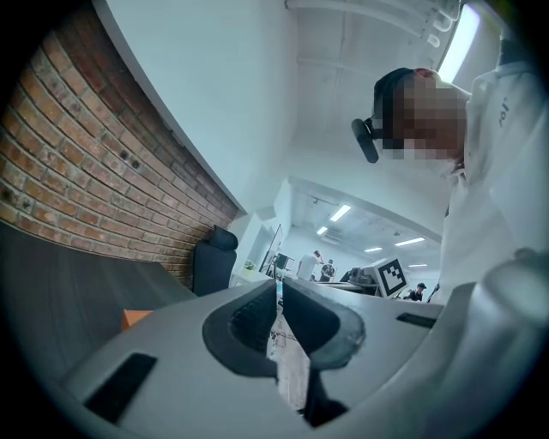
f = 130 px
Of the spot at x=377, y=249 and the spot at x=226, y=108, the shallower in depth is the spot at x=226, y=108.
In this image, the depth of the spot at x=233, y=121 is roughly 0.7 m.
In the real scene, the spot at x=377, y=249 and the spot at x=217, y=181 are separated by 5.7 m, point to point.
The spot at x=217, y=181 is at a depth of 0.8 m.
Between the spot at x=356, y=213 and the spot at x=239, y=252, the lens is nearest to the spot at x=239, y=252.
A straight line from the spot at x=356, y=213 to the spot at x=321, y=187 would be 2.4 m long.
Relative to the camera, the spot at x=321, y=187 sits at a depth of 1.5 m.
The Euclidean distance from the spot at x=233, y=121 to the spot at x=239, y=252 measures 1.2 m.
